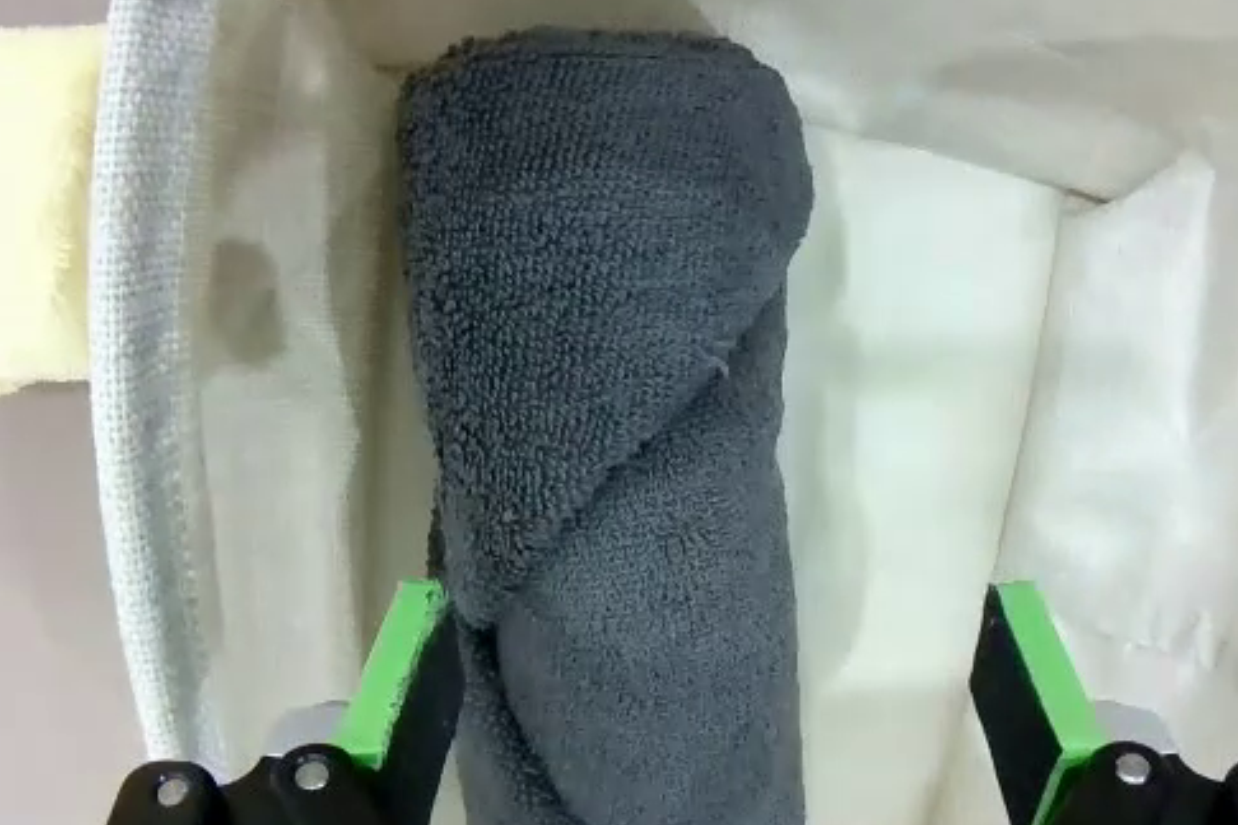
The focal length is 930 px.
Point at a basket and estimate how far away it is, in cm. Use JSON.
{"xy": [133, 266], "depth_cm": 10.0}
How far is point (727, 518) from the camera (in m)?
0.170
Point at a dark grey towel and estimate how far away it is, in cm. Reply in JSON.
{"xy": [615, 446], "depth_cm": 16.3}
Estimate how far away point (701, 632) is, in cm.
17.0
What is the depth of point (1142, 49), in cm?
16.9
